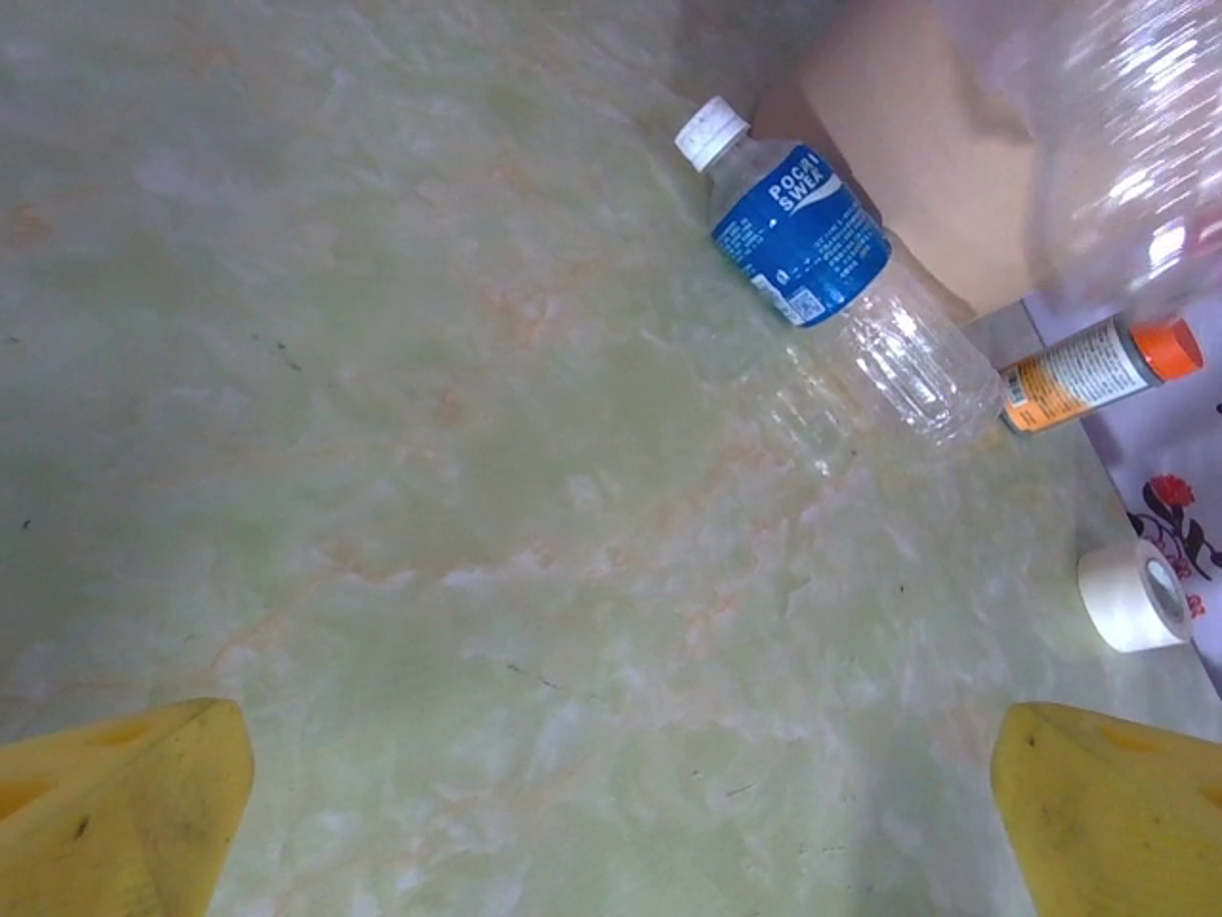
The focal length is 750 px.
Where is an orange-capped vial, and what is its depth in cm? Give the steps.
Pixel: (1098, 365)
Edge pixels: (1082, 330), (1110, 403)
Apparent size = sqrt((1110 - 1082)^2 + (403 - 330)^2) = 78 px
Physical size: about 4.9 cm
Depth = focal length * physical size / apparent size = 750 * 4.9 / 78 = 47.1 cm
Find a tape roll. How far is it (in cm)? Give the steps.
Pixel: (1140, 593)
Edge pixels: (1120, 543), (1147, 650)
Apparent size = sqrt((1147 - 1120)^2 + (650 - 543)^2) = 110 px
Physical size: about 6.8 cm
Depth = focal length * physical size / apparent size = 750 * 6.8 / 110 = 46.4 cm
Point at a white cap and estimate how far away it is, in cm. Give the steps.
Pixel: (709, 130)
Edge pixels: (692, 117), (726, 150)
Apparent size = sqrt((726 - 692)^2 + (150 - 117)^2) = 47 px
Physical size: about 2.2 cm
Depth = focal length * physical size / apparent size = 750 * 2.2 / 47 = 35.1 cm
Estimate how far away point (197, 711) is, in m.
0.085
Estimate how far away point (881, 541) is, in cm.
37.0
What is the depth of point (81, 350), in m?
0.190
